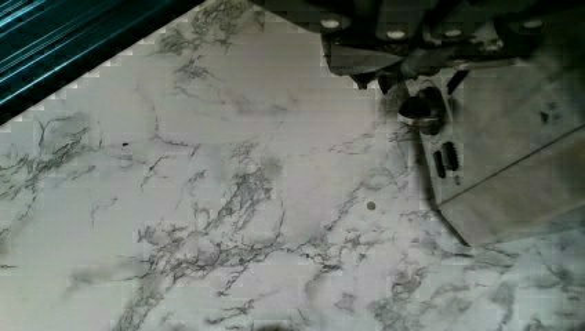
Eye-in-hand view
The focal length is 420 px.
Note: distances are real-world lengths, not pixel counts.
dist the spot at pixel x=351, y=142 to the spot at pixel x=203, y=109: 10.9 cm
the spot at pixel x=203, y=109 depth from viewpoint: 30.7 cm
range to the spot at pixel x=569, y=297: 27.6 cm
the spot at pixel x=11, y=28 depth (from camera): 32.3 cm
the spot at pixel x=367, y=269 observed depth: 27.7 cm
